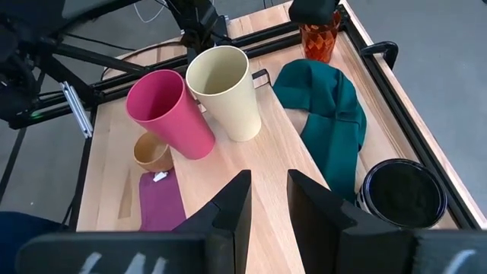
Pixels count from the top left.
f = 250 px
- Find the left/right offset of the magenta cup @ column 168, row 114 relative to the tips of the gripper.
- Best guess: 100 millimeters to the left.
- Would the hand remain short of the magenta cup @ column 168, row 114 following a 200 millimeters forward move along its axis?
- nope
